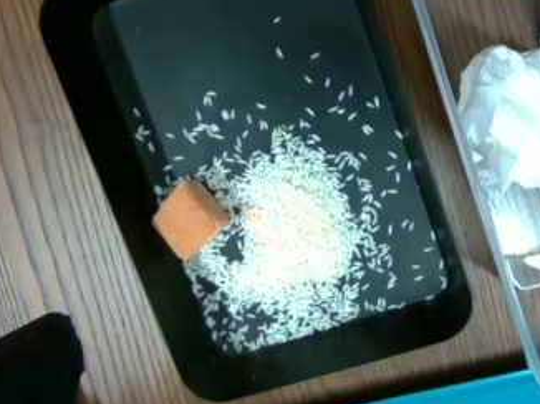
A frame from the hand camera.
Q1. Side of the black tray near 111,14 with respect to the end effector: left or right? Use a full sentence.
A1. Relative to the gripper, the black tray near 111,14 is on the left.

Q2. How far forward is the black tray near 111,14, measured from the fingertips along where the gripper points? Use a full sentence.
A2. The remaining forward travel before the fingers are even with the black tray near 111,14 is 27 centimeters.

